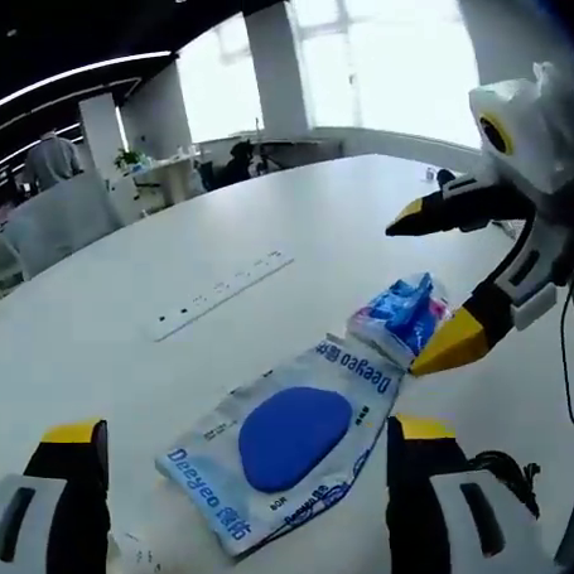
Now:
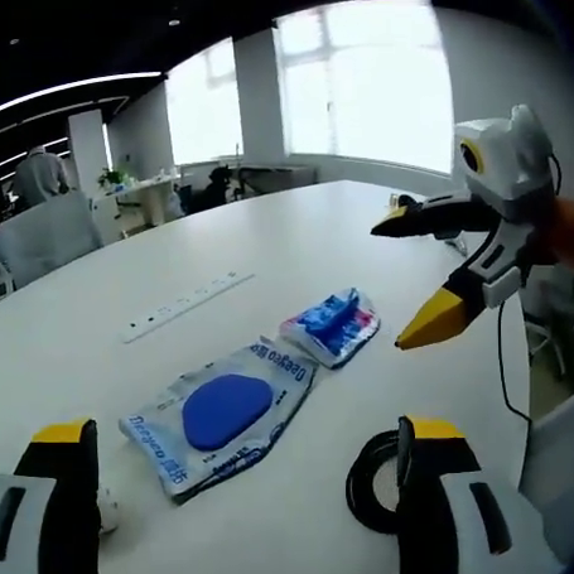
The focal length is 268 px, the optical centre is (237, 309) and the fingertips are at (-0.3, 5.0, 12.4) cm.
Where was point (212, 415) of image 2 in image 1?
[278, 443]
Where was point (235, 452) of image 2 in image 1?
[310, 493]
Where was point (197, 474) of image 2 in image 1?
[263, 526]
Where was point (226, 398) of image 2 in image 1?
[294, 418]
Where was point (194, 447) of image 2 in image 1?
[257, 488]
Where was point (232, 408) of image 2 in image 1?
[303, 432]
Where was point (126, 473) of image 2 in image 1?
[168, 526]
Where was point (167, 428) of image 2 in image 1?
[219, 464]
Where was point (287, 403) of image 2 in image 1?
[370, 423]
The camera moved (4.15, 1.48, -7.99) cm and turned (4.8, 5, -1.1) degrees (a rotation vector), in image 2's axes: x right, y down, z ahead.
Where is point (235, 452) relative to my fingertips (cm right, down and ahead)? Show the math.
Match in image 1: (310, 493)
Lens distortion: too large to triangulate
Depth by eye ≈ 23.5 cm
Right of the camera ≈ -0.2 cm
Down from the camera ≈ 14.0 cm
Offset = (right, down, depth) - fingertips = (-0.2, 14.0, 23.5) - (-0.3, 5.0, 12.4) = (0.1, 9.0, 11.1) cm
Would the fingertips close on that exact spot? no
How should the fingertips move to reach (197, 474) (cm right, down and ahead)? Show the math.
Match in image 1: (263, 526)
Lens distortion: too large to triangulate
Depth by eye ≈ 21.2 cm
Right of the camera ≈ -3.7 cm
Down from the camera ≈ 15.4 cm
Offset = (right, down, depth) - fingertips = (-3.7, 15.4, 21.2) - (-0.3, 5.0, 12.4) = (-3.4, 10.4, 8.8) cm
Would the fingertips close on that exact spot? no
